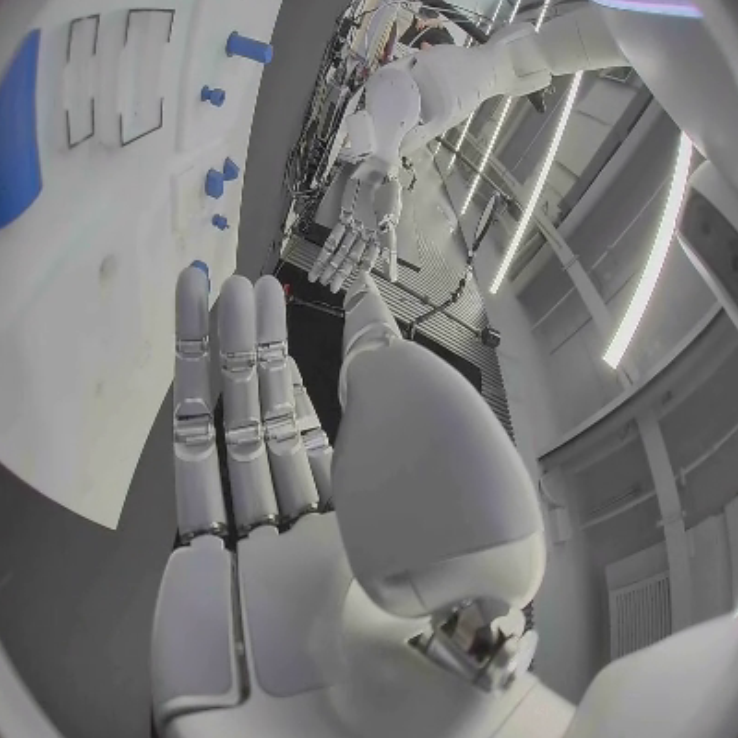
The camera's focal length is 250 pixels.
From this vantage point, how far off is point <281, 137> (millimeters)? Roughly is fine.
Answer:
Looks like 411 millimetres.
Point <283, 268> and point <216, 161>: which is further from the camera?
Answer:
My answer is point <283, 268>.
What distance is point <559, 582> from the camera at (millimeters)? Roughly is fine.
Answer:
Estimated at 1206 millimetres.
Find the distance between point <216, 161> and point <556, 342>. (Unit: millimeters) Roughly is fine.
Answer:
3057 millimetres
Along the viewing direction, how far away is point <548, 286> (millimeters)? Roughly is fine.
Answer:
I'd say 2483 millimetres.
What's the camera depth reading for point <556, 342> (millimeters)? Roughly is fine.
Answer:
It's 2294 millimetres away.
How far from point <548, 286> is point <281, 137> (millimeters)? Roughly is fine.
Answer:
They're about 3157 millimetres apart.
